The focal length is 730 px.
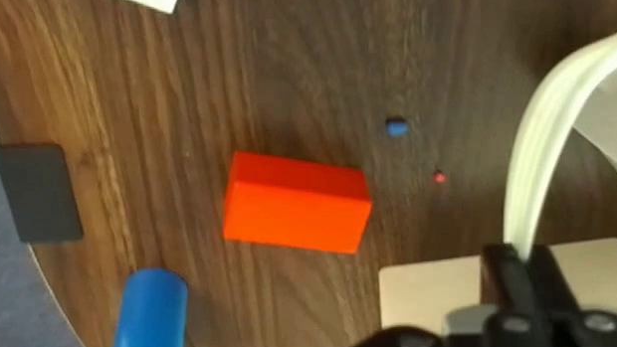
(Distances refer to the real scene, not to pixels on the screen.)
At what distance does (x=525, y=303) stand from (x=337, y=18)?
0.658 ft

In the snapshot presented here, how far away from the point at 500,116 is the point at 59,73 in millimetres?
195

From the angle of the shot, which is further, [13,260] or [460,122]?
[13,260]

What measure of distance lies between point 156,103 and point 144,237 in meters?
0.076

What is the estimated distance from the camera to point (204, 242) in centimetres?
37.1

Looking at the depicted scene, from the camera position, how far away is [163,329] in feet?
1.141

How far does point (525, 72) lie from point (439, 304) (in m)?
0.121

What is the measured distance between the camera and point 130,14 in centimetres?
30.1

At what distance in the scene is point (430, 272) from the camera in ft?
1.251

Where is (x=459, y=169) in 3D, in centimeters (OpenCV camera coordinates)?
(7.5, -0.2, 35.8)

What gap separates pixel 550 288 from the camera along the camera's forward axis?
139 mm

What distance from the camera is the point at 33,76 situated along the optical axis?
0.311 m

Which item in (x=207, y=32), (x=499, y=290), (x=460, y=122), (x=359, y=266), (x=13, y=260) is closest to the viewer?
(x=499, y=290)

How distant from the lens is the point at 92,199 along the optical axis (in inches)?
13.83

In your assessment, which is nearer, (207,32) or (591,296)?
(207,32)

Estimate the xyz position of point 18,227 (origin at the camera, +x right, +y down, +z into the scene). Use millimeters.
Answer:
(-134, 25, 357)

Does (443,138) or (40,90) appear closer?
(40,90)

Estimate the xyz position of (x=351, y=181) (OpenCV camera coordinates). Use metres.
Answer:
(0.021, 0.004, 0.340)

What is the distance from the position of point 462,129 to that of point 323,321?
138 mm

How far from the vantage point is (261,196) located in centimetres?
32.3

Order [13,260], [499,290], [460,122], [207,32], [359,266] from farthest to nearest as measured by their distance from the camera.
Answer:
[13,260] → [359,266] → [460,122] → [207,32] → [499,290]

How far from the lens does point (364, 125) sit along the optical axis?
1.116 feet
